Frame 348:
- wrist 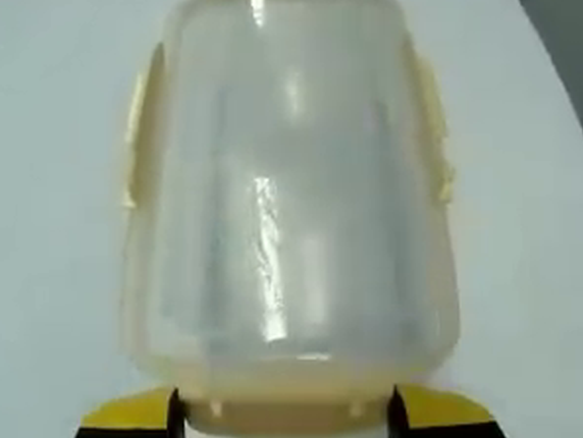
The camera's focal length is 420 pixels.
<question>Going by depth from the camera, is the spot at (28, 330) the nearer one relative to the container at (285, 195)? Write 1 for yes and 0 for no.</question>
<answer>0</answer>
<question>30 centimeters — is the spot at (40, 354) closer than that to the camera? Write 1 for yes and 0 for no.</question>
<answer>1</answer>
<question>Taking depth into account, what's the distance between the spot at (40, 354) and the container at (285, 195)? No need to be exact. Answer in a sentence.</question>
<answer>In the real scene, the spot at (40, 354) and the container at (285, 195) are separated by 19 centimeters, point to point.</answer>
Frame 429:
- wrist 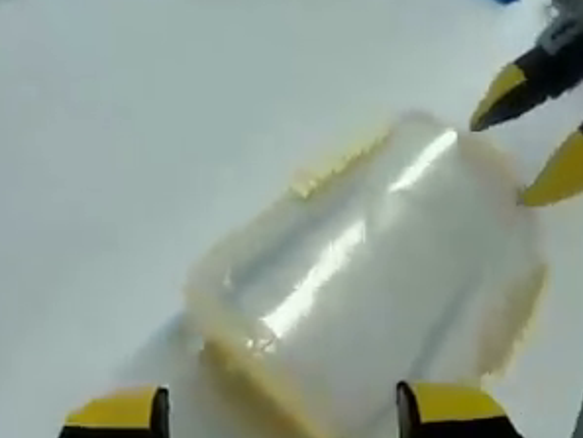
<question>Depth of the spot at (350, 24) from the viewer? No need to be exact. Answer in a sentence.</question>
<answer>From where the picture was taken, the spot at (350, 24) is about 38 centimeters away.</answer>
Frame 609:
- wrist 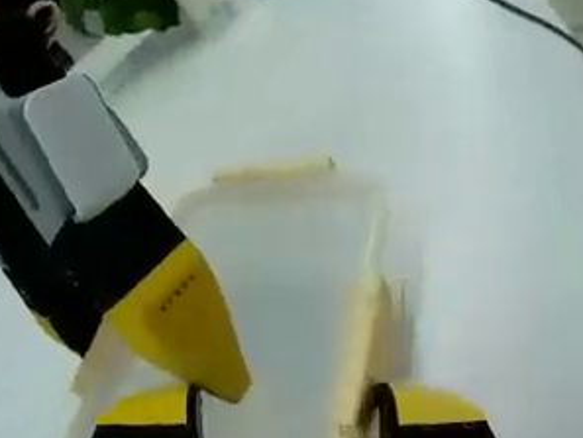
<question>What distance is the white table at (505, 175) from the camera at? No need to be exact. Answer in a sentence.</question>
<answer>The camera's distance to the white table at (505, 175) comes out to 22 centimeters.</answer>
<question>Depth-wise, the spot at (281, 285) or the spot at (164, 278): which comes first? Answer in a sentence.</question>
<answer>In this photo, of the spot at (281, 285) and the spot at (164, 278), the one closer to the camera is the spot at (164, 278).</answer>
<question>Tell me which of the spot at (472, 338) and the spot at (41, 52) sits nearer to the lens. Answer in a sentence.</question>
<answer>Measured from the camera, the closer of the spot at (472, 338) and the spot at (41, 52) is the spot at (41, 52).</answer>
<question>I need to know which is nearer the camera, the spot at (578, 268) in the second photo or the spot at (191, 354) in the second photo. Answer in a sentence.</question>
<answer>Comparing the spot at (578, 268) in the second photo with the spot at (191, 354) in the second photo, the nearer to the camera is the spot at (191, 354) in the second photo.</answer>
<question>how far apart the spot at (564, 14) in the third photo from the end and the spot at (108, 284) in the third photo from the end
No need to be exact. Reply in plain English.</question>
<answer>Straight-line distance, the spot at (564, 14) in the third photo from the end to the spot at (108, 284) in the third photo from the end: 41 centimeters.</answer>
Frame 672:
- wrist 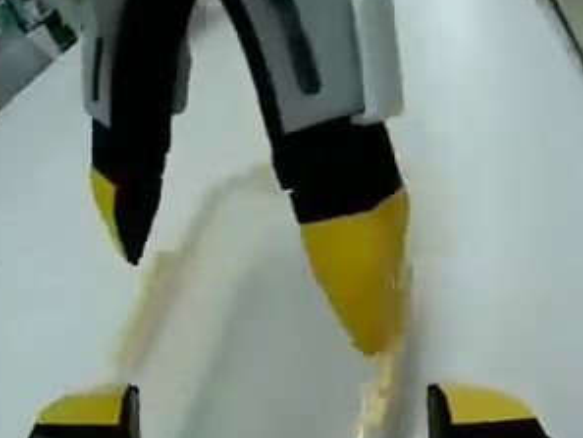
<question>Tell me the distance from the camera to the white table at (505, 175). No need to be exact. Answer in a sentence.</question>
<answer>Looking through the camera, the white table at (505, 175) is about 25 centimeters away.</answer>
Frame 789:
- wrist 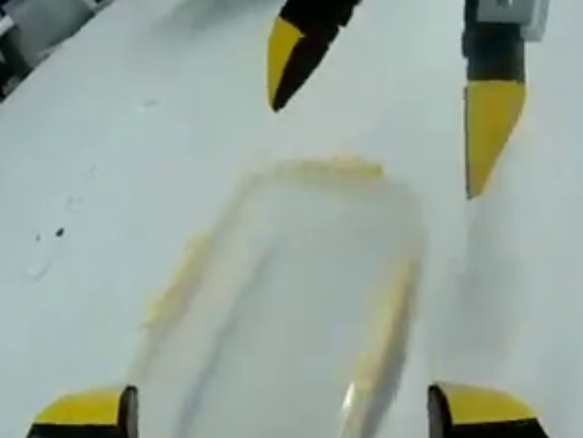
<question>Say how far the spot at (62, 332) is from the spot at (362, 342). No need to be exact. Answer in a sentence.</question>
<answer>The spot at (62, 332) and the spot at (362, 342) are 24 centimeters apart.</answer>
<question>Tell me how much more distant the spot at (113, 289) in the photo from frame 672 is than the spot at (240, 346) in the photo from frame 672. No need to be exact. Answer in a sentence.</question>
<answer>With the spot at (240, 346) in the photo from frame 672 set to zero depth, the spot at (113, 289) in the photo from frame 672 sits at 6 centimeters.</answer>
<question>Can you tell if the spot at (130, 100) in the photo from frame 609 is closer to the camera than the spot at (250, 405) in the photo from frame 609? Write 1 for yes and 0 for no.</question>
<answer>0</answer>
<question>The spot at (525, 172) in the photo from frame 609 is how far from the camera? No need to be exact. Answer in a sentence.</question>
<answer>The spot at (525, 172) in the photo from frame 609 has a depth from the camera of 22 centimeters.</answer>
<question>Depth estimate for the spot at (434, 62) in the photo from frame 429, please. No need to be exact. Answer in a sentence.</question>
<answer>The distance from the camera to the spot at (434, 62) in the photo from frame 429 is 40 centimeters.</answer>
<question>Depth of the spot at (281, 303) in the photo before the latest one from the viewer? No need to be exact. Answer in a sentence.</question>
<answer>The spot at (281, 303) in the photo before the latest one appears at a camera distance of 24 centimeters.</answer>
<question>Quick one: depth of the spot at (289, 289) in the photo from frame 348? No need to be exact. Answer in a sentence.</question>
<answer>Seen from the camera, the spot at (289, 289) in the photo from frame 348 lies at a depth of 17 centimeters.</answer>
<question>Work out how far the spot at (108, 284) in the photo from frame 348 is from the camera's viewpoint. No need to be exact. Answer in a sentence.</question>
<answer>The spot at (108, 284) in the photo from frame 348 has a depth from the camera of 23 centimeters.</answer>
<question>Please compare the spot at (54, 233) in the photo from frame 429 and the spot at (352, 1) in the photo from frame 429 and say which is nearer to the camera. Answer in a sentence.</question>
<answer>Between the spot at (352, 1) in the photo from frame 429 and the spot at (54, 233) in the photo from frame 429, the nearer to the camera turns out to be the spot at (54, 233) in the photo from frame 429.</answer>
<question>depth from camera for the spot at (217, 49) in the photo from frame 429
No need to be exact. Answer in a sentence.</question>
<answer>The spot at (217, 49) in the photo from frame 429 appears at a camera distance of 30 centimeters.</answer>
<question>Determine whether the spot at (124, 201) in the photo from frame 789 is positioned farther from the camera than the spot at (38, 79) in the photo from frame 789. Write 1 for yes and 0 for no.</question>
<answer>0</answer>
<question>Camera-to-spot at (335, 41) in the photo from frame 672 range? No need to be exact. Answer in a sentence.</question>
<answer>As far as I can tell, the spot at (335, 41) in the photo from frame 672 is 9 centimeters from the camera.</answer>
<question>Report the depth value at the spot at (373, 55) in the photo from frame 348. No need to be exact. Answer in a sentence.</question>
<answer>The distance from the camera to the spot at (373, 55) in the photo from frame 348 is 19 centimeters.</answer>
